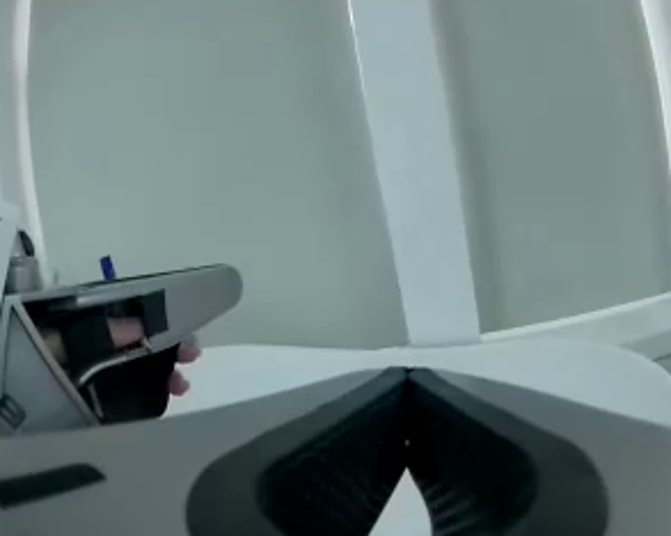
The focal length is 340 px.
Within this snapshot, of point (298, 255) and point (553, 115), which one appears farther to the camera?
point (298, 255)

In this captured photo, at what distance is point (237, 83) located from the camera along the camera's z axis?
1.04 metres

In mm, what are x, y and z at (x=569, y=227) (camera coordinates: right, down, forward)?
(741, -105, 938)

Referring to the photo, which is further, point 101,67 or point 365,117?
point 101,67

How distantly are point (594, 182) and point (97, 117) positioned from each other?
1.84 meters

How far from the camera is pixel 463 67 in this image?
34.07 inches

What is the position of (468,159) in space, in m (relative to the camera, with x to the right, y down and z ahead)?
(0.398, -0.323, 0.948)

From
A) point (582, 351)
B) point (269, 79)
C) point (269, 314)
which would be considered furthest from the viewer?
point (269, 314)

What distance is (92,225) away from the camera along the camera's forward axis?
133.2 centimetres

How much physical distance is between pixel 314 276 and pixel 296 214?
0.21 meters

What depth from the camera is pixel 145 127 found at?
3.793 feet

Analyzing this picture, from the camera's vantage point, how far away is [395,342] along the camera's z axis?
1.18m

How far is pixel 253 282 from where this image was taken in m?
1.23

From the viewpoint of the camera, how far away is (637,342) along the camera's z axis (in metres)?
0.80

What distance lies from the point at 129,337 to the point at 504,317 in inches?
44.58

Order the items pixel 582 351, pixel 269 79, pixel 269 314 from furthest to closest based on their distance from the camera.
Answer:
pixel 269 314 > pixel 269 79 > pixel 582 351

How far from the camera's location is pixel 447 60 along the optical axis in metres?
0.87

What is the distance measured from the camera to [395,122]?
2.734ft

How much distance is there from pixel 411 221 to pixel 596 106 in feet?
2.35

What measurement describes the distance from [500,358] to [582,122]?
774 mm

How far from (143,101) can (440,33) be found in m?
1.08

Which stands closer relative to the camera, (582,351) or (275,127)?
(582,351)

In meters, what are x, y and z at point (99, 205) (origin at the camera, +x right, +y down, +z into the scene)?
(-0.959, -0.214, 1.296)
